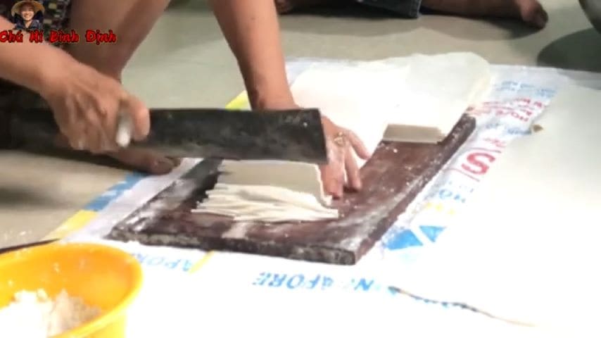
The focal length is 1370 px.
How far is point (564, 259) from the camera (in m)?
1.563
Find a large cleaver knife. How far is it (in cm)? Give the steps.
Location: (207, 134)
Endpoints: (10, 125), (323, 136)
Size in the image = √((323 − 10)² + (136 − 125)²) = 313 px
Physical size ≈ 37.6 cm
Depth = focal length × physical size ÷ size in the image = 1370 × 37.6 ÷ 313 = 164.6 cm
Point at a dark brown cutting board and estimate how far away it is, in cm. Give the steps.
Location: (296, 239)
Endpoints: (108, 236), (465, 140)
Size in the image = √((465 − 108)² + (236 − 140)²) = 370 px
Physical size ≈ 45.6 cm
Depth = focal length × physical size ÷ size in the image = 1370 × 45.6 ÷ 370 = 168.8 cm
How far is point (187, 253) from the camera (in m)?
1.650
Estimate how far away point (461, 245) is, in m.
1.603
